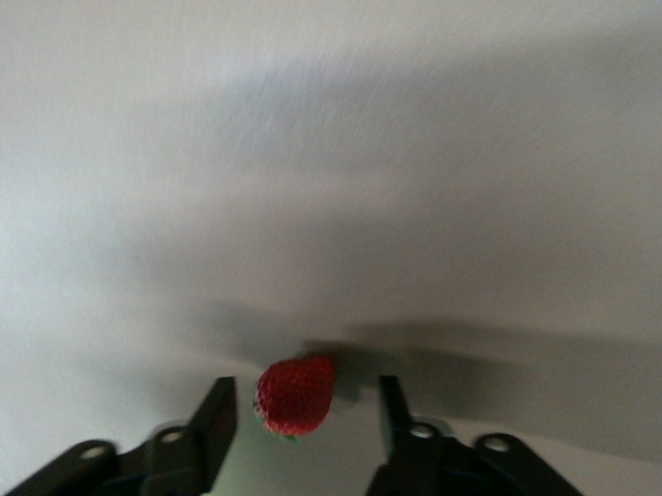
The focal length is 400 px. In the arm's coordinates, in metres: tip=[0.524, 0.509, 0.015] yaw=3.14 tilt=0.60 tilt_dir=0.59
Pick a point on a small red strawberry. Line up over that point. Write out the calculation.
Small red strawberry: pixel (295, 388)
Spot straight below the gripper: (307, 395)
Error right in the picture ≈ 0.004 m
Error up in the picture ≈ 0.015 m
Picture right, in the arm's axes = (cos(yaw), sin(yaw)) = (cos(3.14), sin(3.14)) = (-1.000, 0.002)
Picture up, in the arm's axes = (-sin(yaw), cos(yaw)) = (-0.002, -1.000)
Move = error right * picture right + error up * picture up = 0.004 * (-1.000, 0.002) + 0.015 * (-0.002, -1.000) = (-0.004, -0.015) m
New position = tip + move = (0.524, 0.509) + (-0.004, -0.015) = (0.520, 0.494) m
Length of the move = sqrt((-0.004)^2 + (-0.015)^2) = 0.016 m
Lined up already (within 0.02 m)? 0.016 < 0.02, so yes
